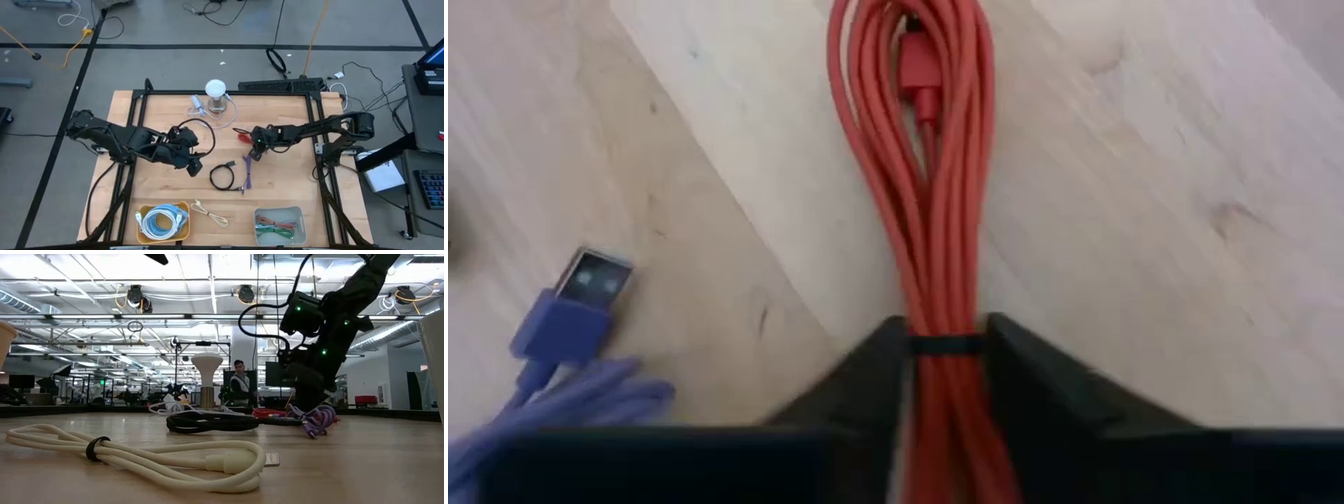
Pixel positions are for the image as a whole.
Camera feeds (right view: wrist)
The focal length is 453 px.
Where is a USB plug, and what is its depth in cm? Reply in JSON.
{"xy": [590, 286], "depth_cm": 9.9}
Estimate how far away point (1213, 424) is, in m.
0.100
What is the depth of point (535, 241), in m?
0.110
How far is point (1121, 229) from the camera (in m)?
0.105
